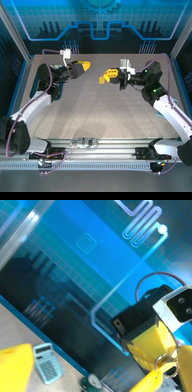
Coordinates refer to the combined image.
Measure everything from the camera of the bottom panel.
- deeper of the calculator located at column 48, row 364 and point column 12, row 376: The calculator located at column 48, row 364.
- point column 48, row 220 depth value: 28.5 in.
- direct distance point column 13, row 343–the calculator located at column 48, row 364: 6.1 in.
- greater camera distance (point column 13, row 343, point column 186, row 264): Point column 186, row 264.
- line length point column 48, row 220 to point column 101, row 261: 12.2 in.
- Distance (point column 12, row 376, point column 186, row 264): 31.4 in.
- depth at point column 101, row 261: 28.8 in.
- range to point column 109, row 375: 31.8 in.
